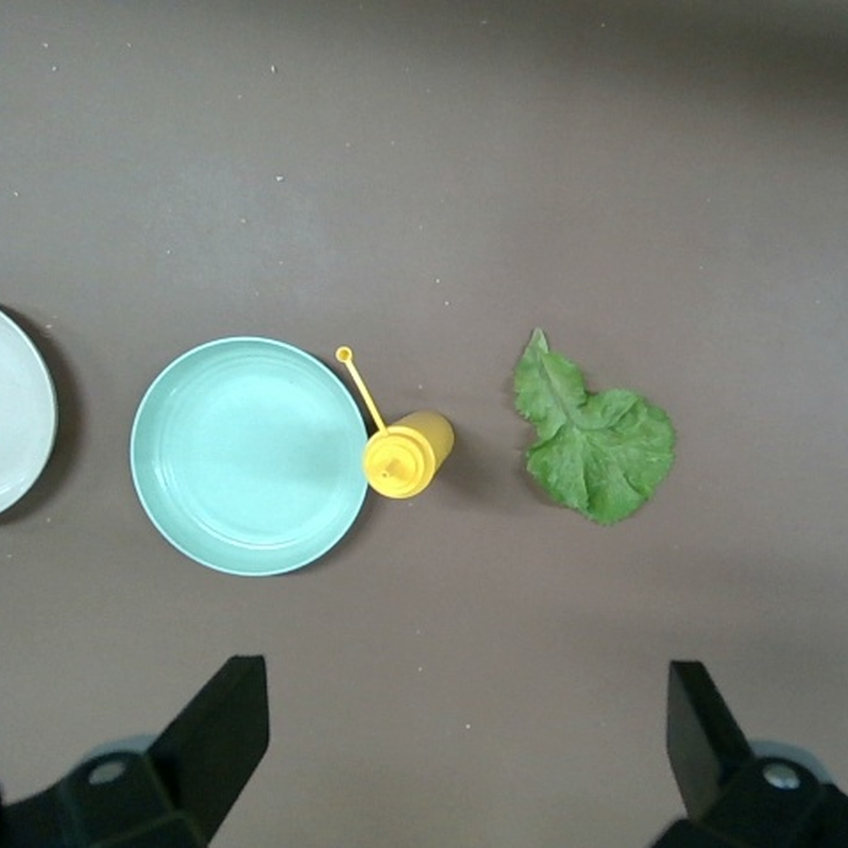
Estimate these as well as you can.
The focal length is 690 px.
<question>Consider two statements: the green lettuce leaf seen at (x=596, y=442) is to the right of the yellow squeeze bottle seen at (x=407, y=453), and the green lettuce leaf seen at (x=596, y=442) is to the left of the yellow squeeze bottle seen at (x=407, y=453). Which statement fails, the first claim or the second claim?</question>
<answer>the second claim</answer>
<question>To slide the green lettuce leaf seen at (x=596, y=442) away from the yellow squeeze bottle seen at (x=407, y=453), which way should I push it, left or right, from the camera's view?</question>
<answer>right</answer>
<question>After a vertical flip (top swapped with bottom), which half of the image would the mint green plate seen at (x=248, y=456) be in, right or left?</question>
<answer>left</answer>
